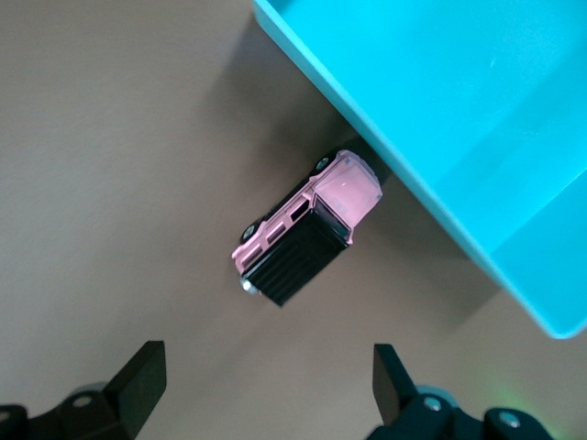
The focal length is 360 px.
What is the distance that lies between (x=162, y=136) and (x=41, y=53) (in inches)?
3.48

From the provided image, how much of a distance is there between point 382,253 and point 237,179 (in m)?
0.152

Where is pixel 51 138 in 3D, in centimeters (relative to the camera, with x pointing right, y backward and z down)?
(-17.3, -25.0, -5.9)

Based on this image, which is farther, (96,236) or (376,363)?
(96,236)

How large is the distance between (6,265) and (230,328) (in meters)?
0.188

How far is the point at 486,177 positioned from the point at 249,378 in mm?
302

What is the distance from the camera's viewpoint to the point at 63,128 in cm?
24.9

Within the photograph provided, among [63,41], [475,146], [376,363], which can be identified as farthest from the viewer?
[475,146]

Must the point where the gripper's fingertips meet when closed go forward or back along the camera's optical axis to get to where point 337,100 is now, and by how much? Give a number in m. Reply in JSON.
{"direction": "forward", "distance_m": 0.065}

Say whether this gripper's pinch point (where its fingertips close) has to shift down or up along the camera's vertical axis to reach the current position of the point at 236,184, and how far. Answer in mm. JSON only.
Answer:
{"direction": "up", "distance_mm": 89}

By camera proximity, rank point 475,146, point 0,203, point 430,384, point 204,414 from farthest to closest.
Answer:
point 430,384, point 204,414, point 475,146, point 0,203

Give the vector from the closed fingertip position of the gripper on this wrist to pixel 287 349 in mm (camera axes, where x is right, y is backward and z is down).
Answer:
(3, -191, 69)

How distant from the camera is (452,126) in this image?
301 mm

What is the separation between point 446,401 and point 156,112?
0.814 ft

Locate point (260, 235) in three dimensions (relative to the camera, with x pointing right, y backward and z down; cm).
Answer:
(-2.7, -27.6, 1.1)

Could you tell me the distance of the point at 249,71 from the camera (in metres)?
0.256

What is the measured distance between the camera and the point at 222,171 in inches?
11.00

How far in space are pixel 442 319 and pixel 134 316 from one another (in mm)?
306

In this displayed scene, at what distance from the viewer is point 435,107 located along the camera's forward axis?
0.292m

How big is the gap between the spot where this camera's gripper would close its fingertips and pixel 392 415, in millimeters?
64

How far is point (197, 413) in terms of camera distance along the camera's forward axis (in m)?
0.365

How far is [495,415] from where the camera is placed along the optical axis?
98 millimetres

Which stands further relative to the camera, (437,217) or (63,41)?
(437,217)

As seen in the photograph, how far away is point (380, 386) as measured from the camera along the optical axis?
0.134m

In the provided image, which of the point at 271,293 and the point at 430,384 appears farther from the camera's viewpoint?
the point at 430,384

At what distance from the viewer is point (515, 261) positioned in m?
0.334

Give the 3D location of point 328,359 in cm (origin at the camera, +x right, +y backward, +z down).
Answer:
(3.4, -36.9, 14.4)
